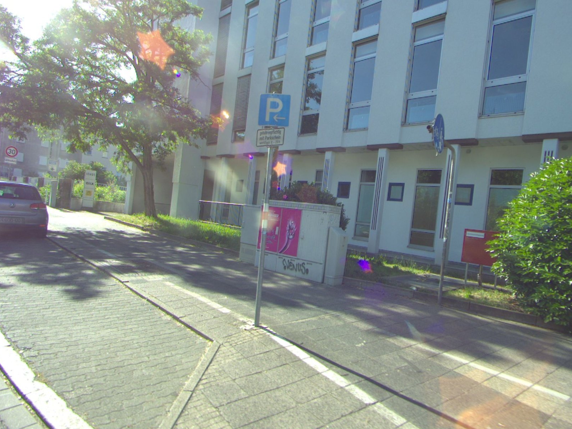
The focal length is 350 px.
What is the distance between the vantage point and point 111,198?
92.0 feet

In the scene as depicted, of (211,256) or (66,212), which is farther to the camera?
(66,212)

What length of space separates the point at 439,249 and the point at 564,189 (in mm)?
5077

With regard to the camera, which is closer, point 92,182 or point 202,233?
point 202,233

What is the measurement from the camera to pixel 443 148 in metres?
5.45

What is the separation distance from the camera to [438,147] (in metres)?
5.21

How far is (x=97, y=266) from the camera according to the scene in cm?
712

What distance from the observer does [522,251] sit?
6172 mm

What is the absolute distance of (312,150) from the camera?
14389 mm

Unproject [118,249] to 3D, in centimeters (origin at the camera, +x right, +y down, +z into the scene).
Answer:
(-434, 89, 943)

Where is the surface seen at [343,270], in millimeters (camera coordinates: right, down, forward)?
(1250, 1155, 7478)

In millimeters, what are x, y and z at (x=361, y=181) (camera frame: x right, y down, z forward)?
(3082, -1273, 14114)

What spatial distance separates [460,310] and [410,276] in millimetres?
2232

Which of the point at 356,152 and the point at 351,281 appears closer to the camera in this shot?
the point at 351,281

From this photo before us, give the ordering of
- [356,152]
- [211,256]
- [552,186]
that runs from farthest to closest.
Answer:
1. [356,152]
2. [211,256]
3. [552,186]

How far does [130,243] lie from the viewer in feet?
35.2

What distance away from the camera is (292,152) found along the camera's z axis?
1500 centimetres

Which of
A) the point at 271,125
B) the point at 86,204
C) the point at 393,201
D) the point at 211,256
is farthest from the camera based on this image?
the point at 86,204

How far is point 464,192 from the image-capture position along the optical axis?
11.0 m

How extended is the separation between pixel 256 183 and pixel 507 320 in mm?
14606

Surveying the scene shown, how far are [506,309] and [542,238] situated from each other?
1.35 m

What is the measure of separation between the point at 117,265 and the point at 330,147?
28.7ft

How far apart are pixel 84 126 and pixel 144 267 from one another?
12045 millimetres
